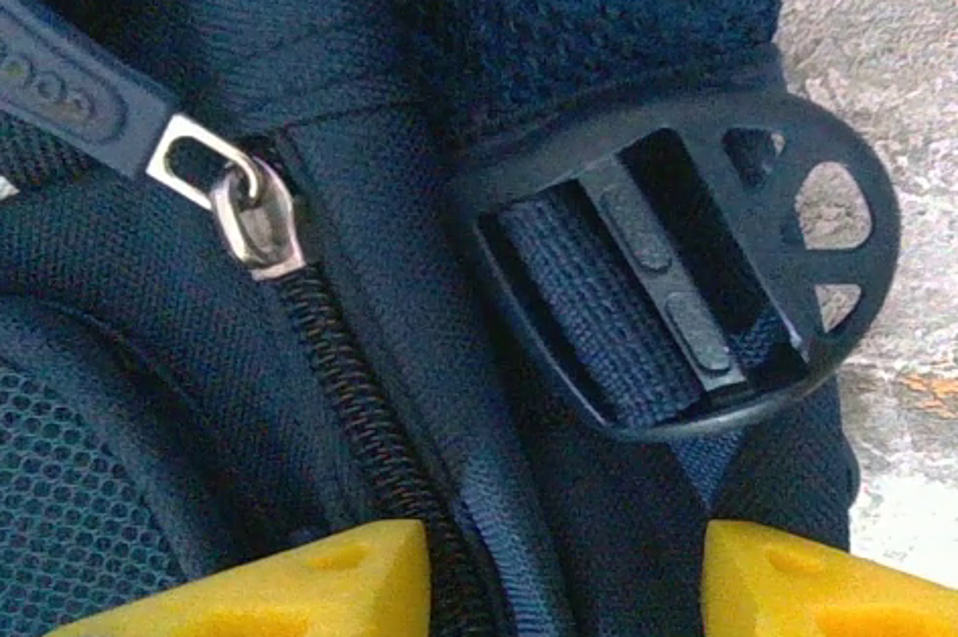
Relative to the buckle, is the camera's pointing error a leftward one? yes
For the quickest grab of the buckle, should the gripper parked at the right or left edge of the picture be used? right
